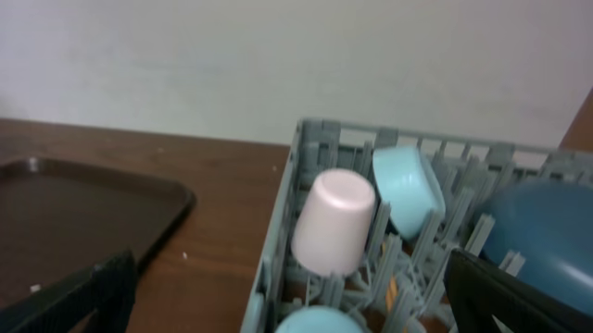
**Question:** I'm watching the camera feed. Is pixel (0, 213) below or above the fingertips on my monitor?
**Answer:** above

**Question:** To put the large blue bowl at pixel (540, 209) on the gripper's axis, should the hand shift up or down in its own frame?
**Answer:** down

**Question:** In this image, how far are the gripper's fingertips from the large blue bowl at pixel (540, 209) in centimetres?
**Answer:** 33.5

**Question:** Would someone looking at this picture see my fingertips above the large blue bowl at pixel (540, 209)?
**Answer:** no

